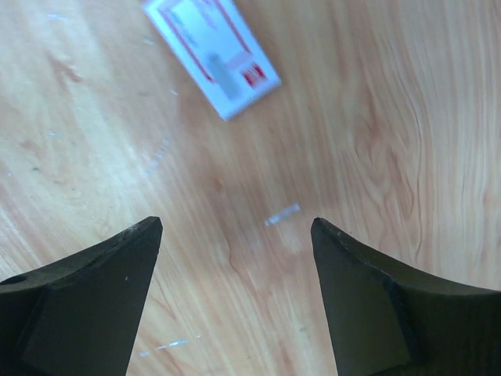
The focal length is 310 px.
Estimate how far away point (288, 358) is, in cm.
26.0
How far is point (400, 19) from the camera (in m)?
0.17
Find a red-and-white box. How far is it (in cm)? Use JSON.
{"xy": [207, 34], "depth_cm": 15.9}
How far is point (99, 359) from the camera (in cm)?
9.0
